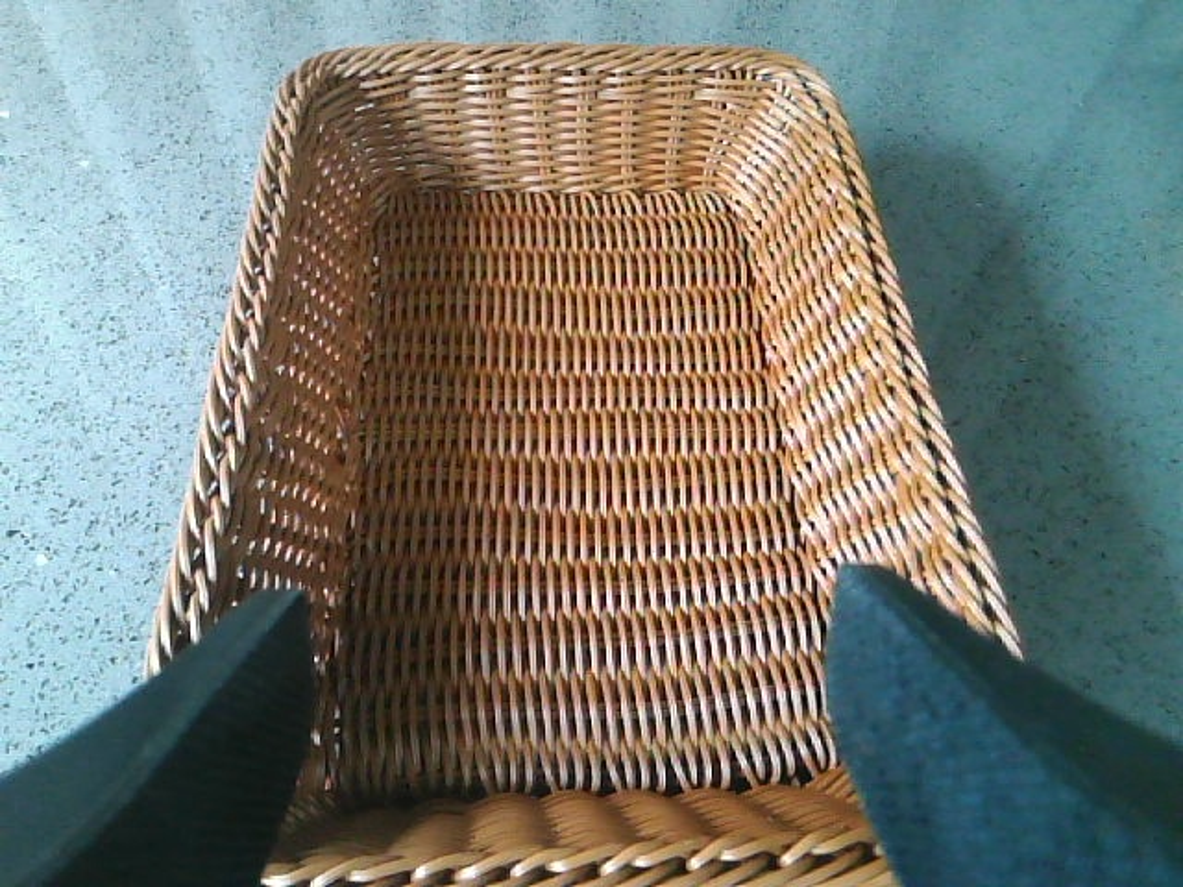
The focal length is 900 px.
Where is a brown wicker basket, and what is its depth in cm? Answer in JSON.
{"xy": [568, 401], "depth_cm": 36.8}
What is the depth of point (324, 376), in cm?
34.8
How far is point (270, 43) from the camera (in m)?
0.51
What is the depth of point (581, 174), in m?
0.43
